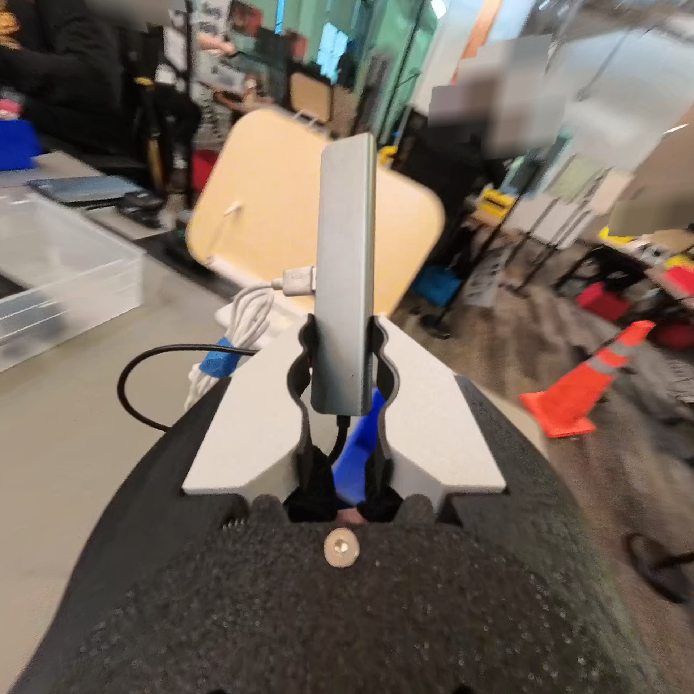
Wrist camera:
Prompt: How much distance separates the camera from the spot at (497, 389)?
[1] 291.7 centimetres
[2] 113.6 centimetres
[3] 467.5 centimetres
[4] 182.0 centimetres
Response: [4]

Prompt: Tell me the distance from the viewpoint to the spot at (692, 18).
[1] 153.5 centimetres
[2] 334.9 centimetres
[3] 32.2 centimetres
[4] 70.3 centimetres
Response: [2]

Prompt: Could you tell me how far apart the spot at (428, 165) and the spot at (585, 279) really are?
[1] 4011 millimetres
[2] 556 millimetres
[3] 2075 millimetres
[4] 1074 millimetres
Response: [1]

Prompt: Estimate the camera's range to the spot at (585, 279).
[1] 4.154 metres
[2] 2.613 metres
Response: [1]

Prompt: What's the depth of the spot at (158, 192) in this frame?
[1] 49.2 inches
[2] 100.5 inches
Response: [1]

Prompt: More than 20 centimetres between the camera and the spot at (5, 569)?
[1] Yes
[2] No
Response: [1]

